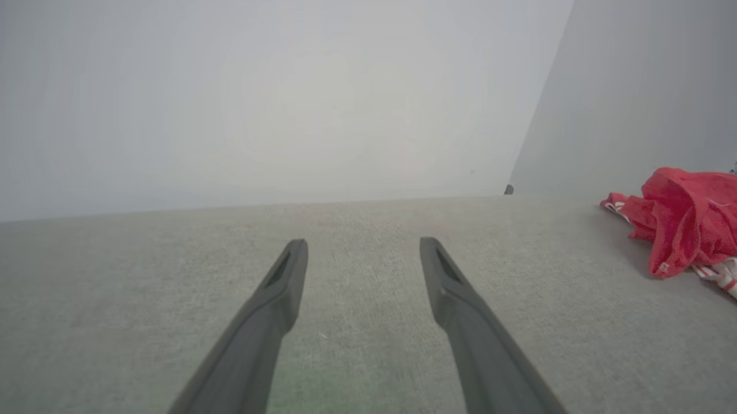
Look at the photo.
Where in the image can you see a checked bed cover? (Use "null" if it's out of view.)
null
Give me the depth of the pale wall at 259,104. (in mm) No need to be exact. (Use "null" if it's out of view.)
402 mm.
